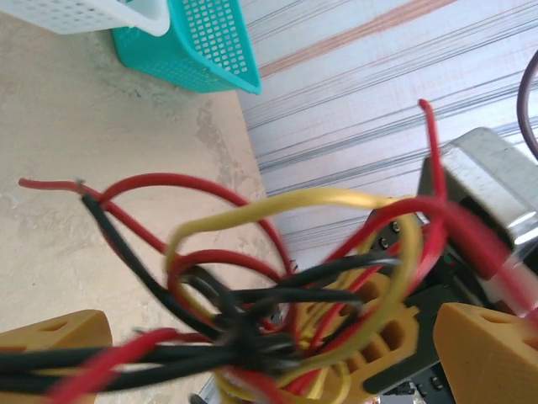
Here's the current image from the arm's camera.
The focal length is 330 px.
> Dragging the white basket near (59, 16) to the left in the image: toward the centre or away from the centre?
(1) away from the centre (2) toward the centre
1
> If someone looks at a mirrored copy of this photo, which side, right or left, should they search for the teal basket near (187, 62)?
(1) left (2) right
2
